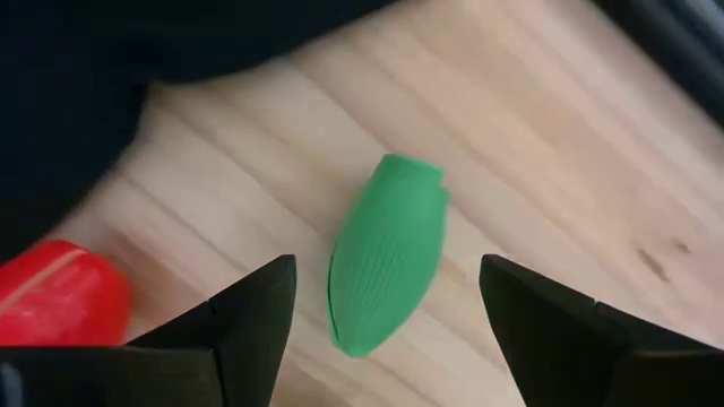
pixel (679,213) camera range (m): 0.199
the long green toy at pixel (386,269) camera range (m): 0.143
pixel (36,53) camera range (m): 0.162
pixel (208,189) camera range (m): 0.179
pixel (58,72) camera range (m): 0.164
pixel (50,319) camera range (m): 0.133
